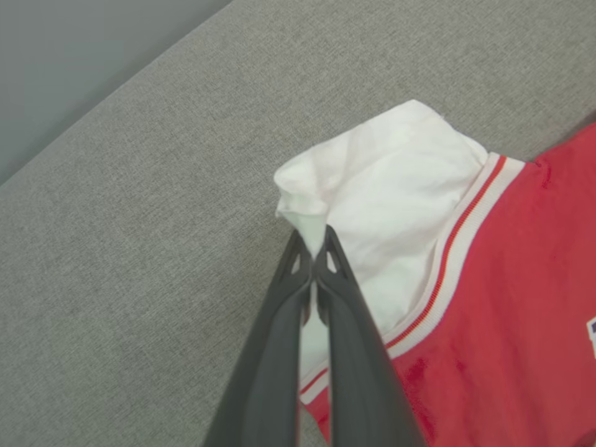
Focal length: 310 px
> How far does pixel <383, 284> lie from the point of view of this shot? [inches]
Around 5.6 inches.
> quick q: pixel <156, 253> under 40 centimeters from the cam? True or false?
true
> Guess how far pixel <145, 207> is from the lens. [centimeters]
18.2 centimeters, roughly.
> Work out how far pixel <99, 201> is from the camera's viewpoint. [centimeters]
The camera is 18.8 centimeters from pixel <99, 201>.
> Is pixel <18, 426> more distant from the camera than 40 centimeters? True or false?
false
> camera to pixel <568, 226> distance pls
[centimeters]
Maybe 15.4 centimeters.
